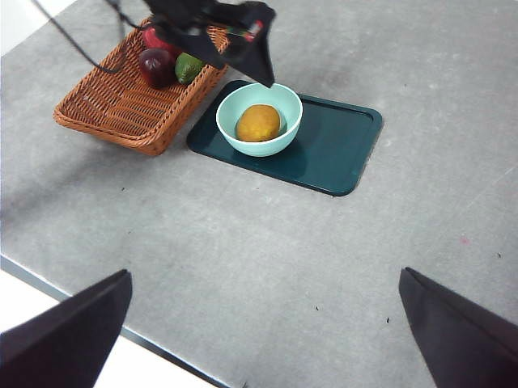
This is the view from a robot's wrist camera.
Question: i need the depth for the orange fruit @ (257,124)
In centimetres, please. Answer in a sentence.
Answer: Seen from the camera, the orange fruit @ (257,124) lies at a depth of 50 centimeters.

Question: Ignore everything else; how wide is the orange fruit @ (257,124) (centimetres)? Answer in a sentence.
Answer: The physical width of the orange fruit @ (257,124) comes out to 6 centimeters.

